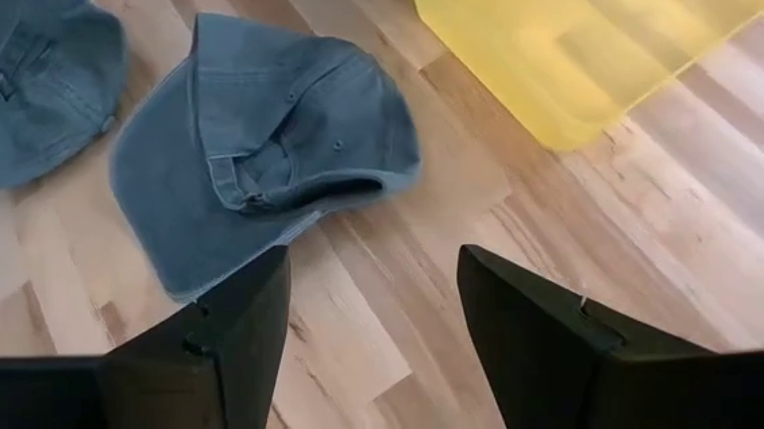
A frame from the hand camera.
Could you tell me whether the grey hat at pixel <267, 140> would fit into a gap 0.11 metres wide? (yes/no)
no
